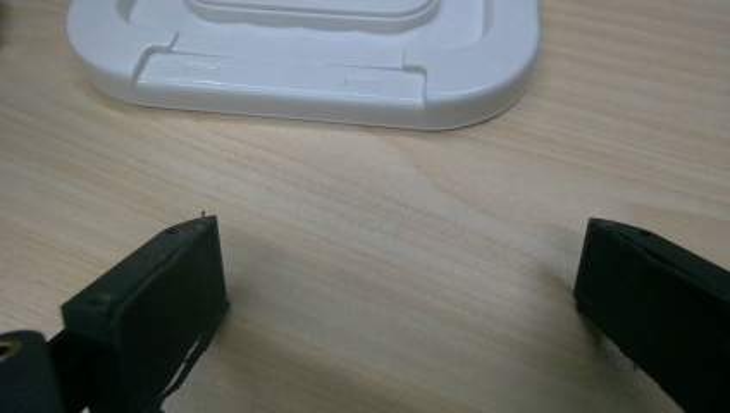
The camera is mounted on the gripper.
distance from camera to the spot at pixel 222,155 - 119 mm
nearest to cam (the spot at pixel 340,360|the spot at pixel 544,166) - The spot at pixel 340,360
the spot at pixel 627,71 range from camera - 134 mm
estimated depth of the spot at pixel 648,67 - 135 mm
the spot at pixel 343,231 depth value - 106 mm
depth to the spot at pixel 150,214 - 110 mm
